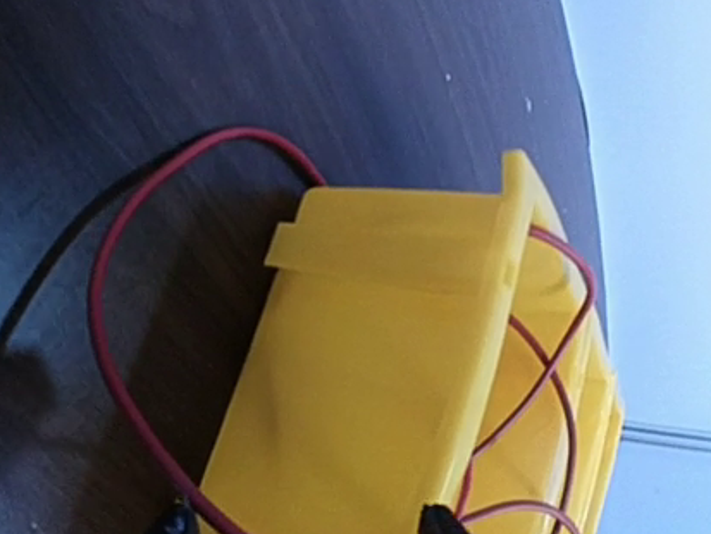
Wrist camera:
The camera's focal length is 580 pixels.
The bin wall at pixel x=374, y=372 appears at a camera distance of 14 cm.
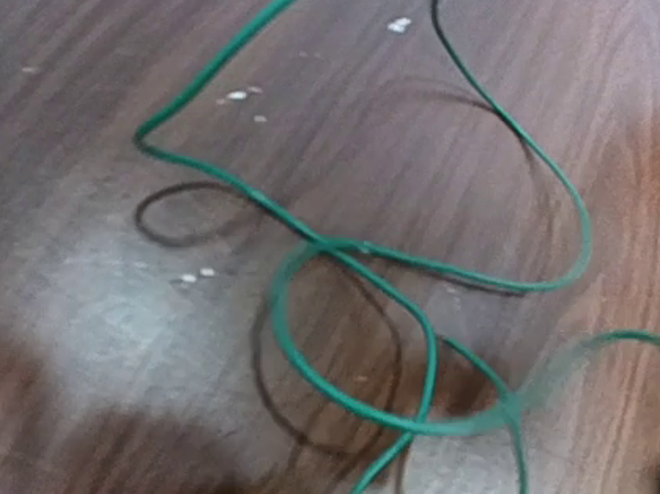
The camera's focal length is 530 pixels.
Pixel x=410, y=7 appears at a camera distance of 16 cm.
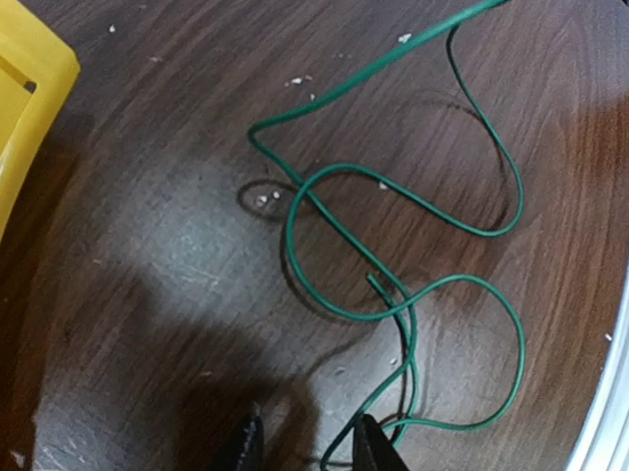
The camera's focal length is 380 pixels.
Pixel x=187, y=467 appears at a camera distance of 10 cm.
